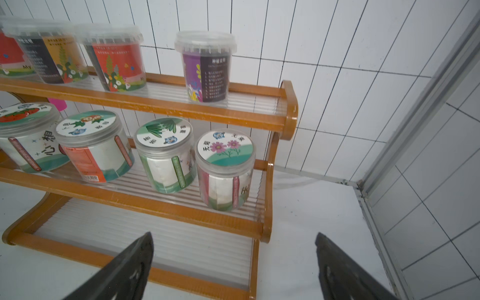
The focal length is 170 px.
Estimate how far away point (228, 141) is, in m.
0.24
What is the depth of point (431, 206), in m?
0.35
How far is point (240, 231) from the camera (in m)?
0.23
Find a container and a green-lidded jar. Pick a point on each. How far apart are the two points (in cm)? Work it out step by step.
Container: pixel (90, 135), depth ≈ 23.8 cm
Green-lidded jar: pixel (164, 138), depth ≈ 23.8 cm
Difference in the image plane ≈ 10.4 cm
Depth difference = 23.8 - 23.8 = 0.0 cm
Total distance = sqrt(difference in the image plane^2 + depth difference^2) = sqrt(10.4^2 + 0.0^2) = 10.4 cm
